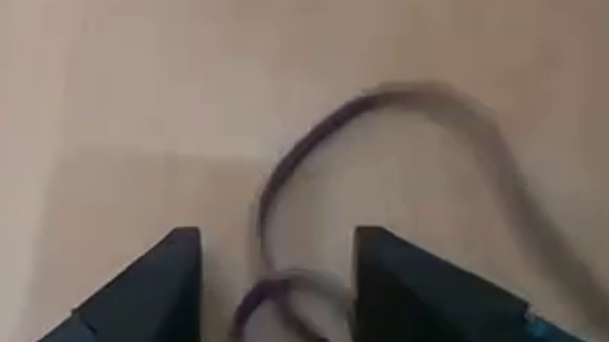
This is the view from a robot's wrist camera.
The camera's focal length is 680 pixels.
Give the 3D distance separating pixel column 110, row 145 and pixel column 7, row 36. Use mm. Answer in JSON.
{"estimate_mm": 33}

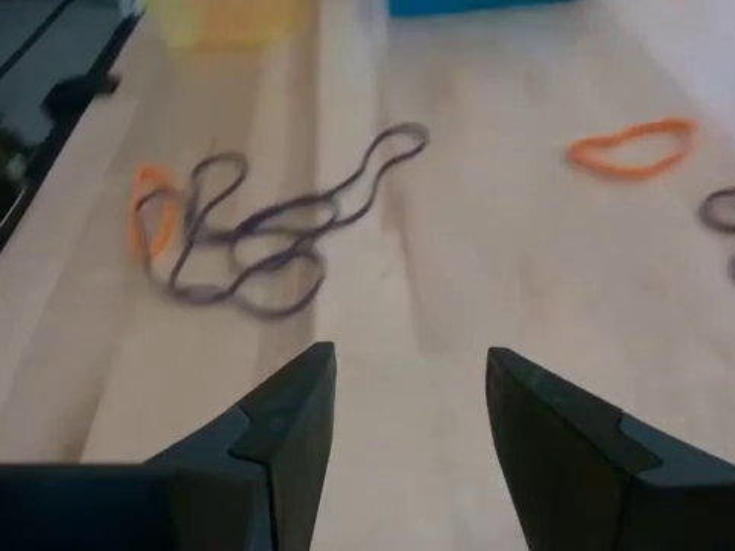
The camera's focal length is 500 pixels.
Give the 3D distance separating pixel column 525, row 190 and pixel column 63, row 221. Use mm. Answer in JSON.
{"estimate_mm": 265}

